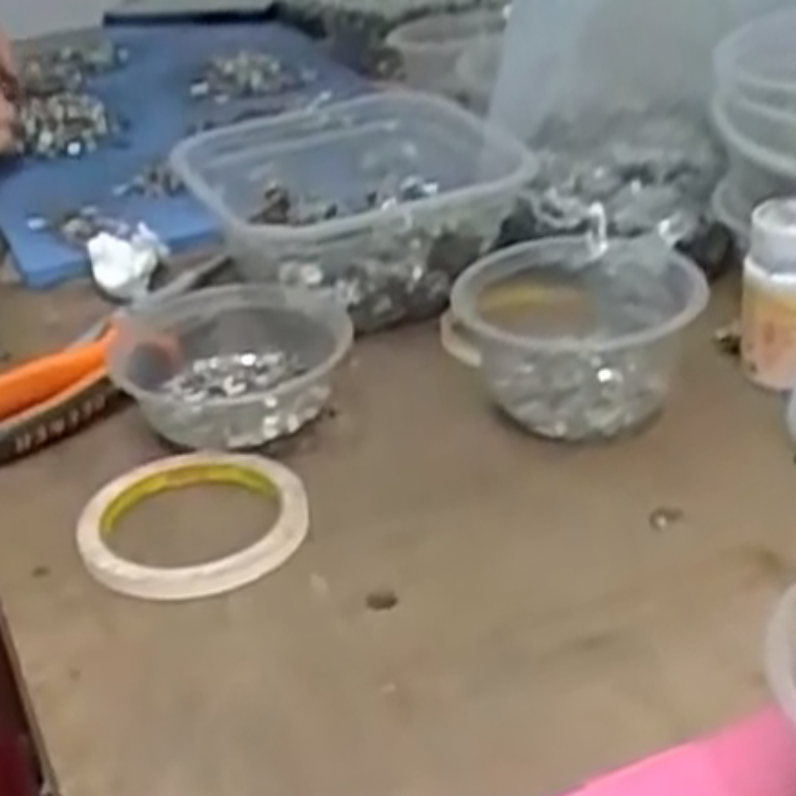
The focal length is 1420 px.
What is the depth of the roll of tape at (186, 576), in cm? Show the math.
Opposite edges: (75, 541), (309, 508)
Physical span ≈ 10.4 cm
Apparent span = √((309 − 75)² + (541 − 508)²) = 236 px
Distance = focal length × physical span / apparent span = 1420 × 10.4 / 236 = 62.6 cm
